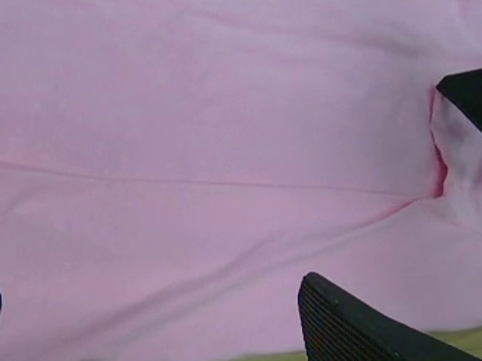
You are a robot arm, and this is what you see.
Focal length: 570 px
1. Approach-axis distance from fingertips to the pink cloth at (160, 105), please.
Projected onto the approach axis, the distance from the fingertips to the pink cloth at (160, 105) comes to 0.207 m.
